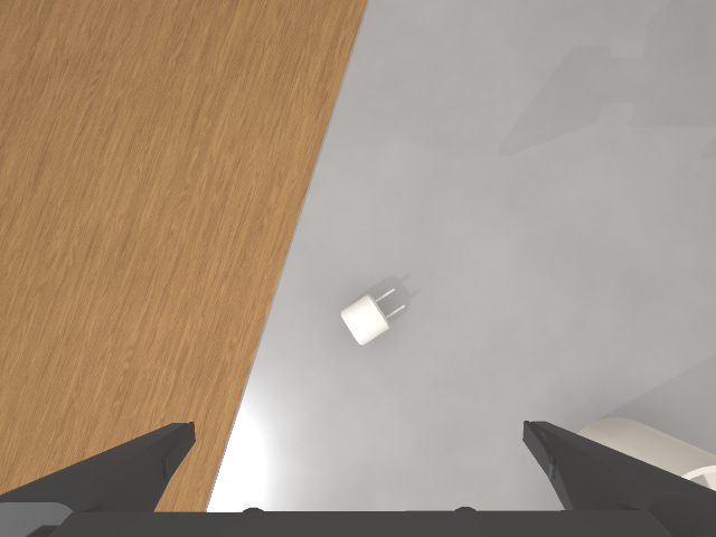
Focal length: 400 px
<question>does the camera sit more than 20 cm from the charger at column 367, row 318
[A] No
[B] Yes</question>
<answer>[B] Yes</answer>
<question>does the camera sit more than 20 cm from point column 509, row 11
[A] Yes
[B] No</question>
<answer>[A] Yes</answer>
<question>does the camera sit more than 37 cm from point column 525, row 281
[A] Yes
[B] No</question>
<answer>[B] No</answer>
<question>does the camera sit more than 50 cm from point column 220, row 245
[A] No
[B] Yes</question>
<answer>[B] Yes</answer>
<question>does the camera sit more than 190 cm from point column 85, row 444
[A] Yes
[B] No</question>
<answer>[B] No</answer>
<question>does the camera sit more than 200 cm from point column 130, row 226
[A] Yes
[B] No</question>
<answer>[B] No</answer>
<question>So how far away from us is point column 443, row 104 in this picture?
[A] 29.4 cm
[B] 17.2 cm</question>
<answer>[A] 29.4 cm</answer>
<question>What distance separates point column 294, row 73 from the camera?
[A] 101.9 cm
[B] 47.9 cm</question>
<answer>[A] 101.9 cm</answer>
